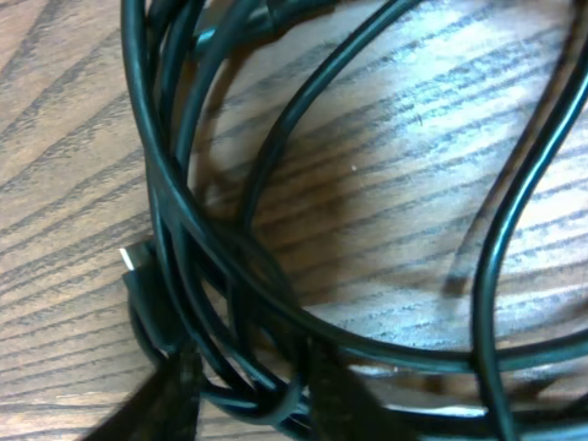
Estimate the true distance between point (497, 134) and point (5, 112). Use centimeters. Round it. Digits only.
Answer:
13
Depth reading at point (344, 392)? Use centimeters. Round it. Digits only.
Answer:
7
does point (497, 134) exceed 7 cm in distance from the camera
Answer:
yes
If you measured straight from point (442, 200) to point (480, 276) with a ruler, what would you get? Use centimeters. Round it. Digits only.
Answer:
2
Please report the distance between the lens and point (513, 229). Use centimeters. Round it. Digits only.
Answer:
10
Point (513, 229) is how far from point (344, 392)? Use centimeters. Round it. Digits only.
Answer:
6
